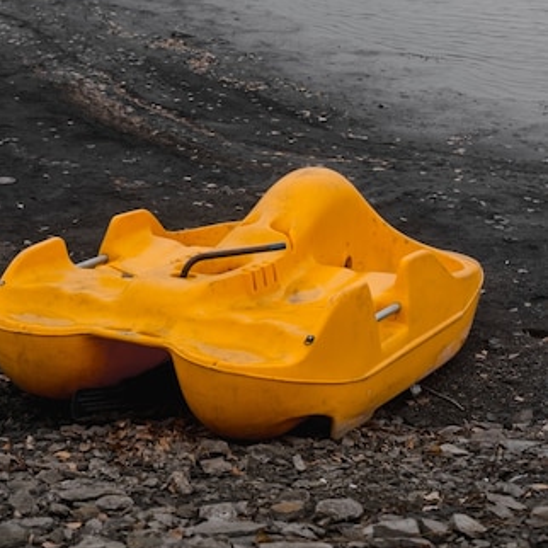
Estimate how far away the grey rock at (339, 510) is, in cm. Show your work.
Opposite edges: (314, 511), (363, 509)
Physical span: about 18.2 cm
Span in pixels = sqrt((363 - 314)^2 + (511 - 509)^2) = 49 px
Focal length: about 1440 px
Distance from the camera = focal length * physical span / span in pixels = 1440 * 18.2 / 49 = 534.9 cm
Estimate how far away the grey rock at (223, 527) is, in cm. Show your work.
Opposite edges: (191, 528), (264, 527)
Physical span: about 26.1 cm
Span in pixels = sqrt((264 - 191)^2 + (528 - 527)^2) = 73 px
Distance from the camera = focal length * physical span / span in pixels = 1440 * 26.1 / 73 = 514.8 cm
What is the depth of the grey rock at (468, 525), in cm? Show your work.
Opposite edges: (451, 517), (484, 534)
Physical span: about 13.5 cm
Span in pixels = sqrt((484 - 451)^2 + (534 - 517)^2) = 37 px
Distance from the camera = focal length * physical span / span in pixels = 1440 * 13.5 / 37 = 525.4 cm
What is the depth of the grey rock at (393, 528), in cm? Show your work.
Opposite edges: (372, 526), (419, 528)
Physical span: about 16.8 cm
Span in pixels = sqrt((419 - 372)^2 + (528 - 526)^2) = 47 px
Distance from the camera = focal length * physical span / span in pixels = 1440 * 16.8 / 47 = 514.7 cm
